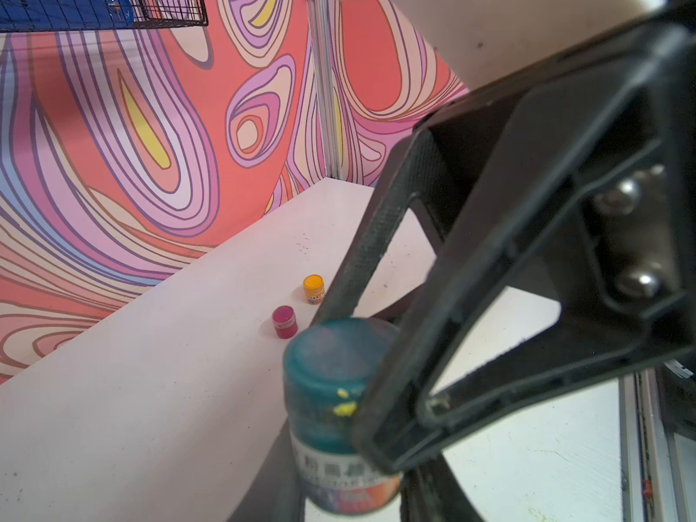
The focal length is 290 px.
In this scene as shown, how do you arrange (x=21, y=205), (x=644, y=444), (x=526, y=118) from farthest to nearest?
(x=21, y=205) > (x=644, y=444) > (x=526, y=118)

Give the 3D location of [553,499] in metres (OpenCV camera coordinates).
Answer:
(0.193, 0.209, 0.277)

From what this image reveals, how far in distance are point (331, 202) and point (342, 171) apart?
19.9cm

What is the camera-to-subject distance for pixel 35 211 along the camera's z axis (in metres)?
0.413

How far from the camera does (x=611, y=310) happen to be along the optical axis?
6.9 centimetres

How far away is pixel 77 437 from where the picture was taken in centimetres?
35.2

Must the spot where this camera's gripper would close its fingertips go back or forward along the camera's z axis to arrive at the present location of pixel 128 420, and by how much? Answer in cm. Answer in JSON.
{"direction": "forward", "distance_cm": 26.7}

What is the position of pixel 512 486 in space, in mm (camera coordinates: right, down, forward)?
(160, 205, 287)

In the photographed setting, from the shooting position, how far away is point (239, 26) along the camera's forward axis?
0.579 meters

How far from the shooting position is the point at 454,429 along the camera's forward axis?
6.7 cm

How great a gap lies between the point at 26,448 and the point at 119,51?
0.517 meters

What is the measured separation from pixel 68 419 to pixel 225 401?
0.196m

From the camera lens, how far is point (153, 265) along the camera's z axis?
559mm

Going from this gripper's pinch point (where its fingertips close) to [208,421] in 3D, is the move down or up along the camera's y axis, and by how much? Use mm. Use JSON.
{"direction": "down", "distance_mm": 132}

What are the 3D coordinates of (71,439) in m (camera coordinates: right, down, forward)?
(-0.330, 0.199, 0.353)

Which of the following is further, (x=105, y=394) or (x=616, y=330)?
(x=105, y=394)

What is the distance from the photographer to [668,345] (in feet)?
0.221

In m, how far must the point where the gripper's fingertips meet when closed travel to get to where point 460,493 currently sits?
0.040

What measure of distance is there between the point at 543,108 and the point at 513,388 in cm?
5.9

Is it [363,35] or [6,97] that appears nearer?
[6,97]

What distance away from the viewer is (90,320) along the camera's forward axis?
1.627 feet

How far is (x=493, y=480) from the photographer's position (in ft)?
0.954

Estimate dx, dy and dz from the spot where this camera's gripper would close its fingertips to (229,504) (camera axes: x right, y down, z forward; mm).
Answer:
(-118, 176, 196)

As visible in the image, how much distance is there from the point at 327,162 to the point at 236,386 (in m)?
0.685

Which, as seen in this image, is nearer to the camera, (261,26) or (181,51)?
(181,51)

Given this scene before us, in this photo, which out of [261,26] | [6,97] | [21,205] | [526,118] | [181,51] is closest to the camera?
[526,118]
